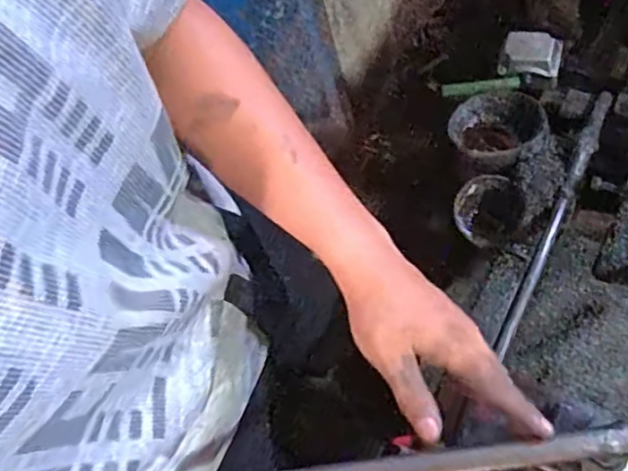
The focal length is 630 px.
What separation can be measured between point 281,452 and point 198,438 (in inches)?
33.08

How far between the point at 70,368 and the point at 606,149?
0.598 metres

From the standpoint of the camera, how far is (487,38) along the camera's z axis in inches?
64.65

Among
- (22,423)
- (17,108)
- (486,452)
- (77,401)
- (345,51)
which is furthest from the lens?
(345,51)

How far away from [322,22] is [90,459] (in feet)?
3.458

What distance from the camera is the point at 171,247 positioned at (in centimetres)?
44.2

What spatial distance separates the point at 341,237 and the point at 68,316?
0.173 m

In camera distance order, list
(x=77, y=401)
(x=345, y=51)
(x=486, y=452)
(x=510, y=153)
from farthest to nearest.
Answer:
(x=345, y=51) → (x=510, y=153) → (x=486, y=452) → (x=77, y=401)

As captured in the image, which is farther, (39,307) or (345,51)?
(345,51)

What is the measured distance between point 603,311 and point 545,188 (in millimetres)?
483

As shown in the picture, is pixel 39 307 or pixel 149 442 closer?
pixel 39 307

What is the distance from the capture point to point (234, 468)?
1.310 m

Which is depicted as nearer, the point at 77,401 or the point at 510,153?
the point at 77,401

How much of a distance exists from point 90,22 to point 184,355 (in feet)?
0.749

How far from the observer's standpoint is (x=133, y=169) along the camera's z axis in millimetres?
365

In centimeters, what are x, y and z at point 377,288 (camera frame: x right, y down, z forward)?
(4.4, 3.5, 42.0)

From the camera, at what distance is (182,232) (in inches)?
18.08

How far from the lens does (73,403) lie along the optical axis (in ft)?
1.144

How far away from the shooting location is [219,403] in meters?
0.504

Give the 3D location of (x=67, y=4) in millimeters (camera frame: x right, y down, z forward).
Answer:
(-98, -97, 286)

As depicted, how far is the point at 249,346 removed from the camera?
54.6 cm

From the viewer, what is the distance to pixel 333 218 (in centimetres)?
42.4

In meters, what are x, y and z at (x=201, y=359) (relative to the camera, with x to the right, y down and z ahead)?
(-0.071, 0.083, 0.455)
